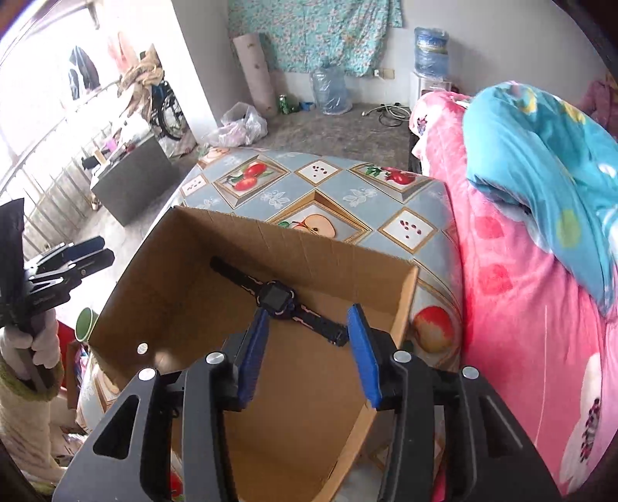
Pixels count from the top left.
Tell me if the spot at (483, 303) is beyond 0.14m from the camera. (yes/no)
Yes.
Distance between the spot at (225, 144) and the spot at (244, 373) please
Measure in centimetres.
About 173.1cm apart.
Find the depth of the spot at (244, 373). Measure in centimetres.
The depth is 7.1cm.
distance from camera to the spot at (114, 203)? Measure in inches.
Somewhere near 45.8in.
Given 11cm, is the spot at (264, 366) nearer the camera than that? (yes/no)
No.
